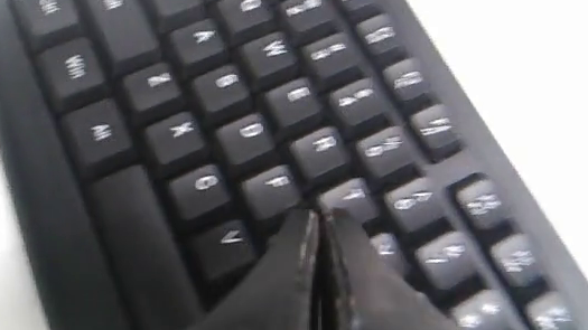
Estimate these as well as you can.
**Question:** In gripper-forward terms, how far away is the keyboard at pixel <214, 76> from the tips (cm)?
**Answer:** around 7.1 cm

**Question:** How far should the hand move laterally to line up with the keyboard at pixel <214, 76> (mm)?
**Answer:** 32 mm left

